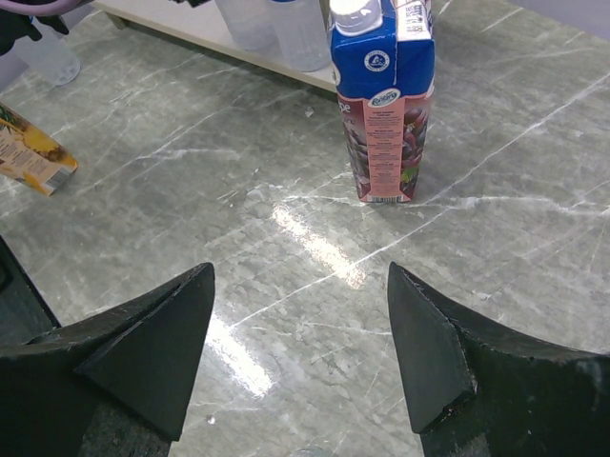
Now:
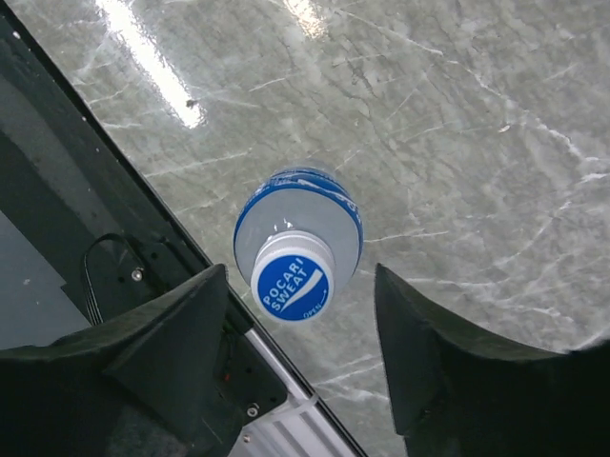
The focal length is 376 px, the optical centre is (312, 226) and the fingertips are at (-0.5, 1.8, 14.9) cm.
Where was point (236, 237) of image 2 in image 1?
out of view
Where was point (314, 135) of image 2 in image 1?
[308, 425]
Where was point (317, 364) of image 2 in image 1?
out of view
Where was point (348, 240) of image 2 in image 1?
out of view
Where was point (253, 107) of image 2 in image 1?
[256, 410]
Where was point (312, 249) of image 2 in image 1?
out of view
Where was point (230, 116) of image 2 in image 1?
[239, 422]
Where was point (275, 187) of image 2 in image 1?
out of view
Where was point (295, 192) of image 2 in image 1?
out of view
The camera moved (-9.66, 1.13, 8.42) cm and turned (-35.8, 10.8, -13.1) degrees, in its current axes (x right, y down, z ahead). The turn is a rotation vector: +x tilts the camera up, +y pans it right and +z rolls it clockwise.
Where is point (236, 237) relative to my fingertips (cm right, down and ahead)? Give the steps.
In image 1: out of view, so can't triangulate
Depth by eye ≈ 17.2 cm
Right of the camera = (x - centre x) · depth / focal length = (236 - 312) · 17.2 / 376 = -3.5 cm
Down from the camera = (y - centre y) · depth / focal length = (237 - 226) · 17.2 / 376 = 0.5 cm
From the fingertips = (right, down, depth) - fingertips = (-3.5, 0.5, 17.2) - (-0.5, 1.8, 14.9) = (-3.0, -1.3, 2.3) cm
Between the fingers? no
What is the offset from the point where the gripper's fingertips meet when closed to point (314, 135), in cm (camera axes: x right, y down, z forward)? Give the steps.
In image 1: (308, 425)
Lens distortion: small
Corrected for the turn = (308, 425) rotated by (35.8, -10.8, 13.1) degrees = (223, 163)
Disparity in x = 223 - 314 = -91 px
Pixels from centre = 223 - 312 = -89 px
Depth = (focal length · move right - pixels from centre · move ahead) / disparity = (376 · (-9.66) - (-89) · 8.42) / (-91) = (-3632.16 - (-749.38)) / (-91) = -2882.78 / (-91) = 31.7 cm
Right of the camera = (x - centre x) · depth / focal length = (314 - 312) · 31.7 / 376 = 0.2 cm
Down from the camera = (y - centre y) · depth / focal length = (135 - 226) · 31.7 / 376 = -7.7 cm
From the fingertips = (right, down, depth) - fingertips = (0.2, -7.7, 31.7) - (-0.5, 1.8, 14.9) = (0.7, -9.5, 16.8) cm
Between the fingers? no
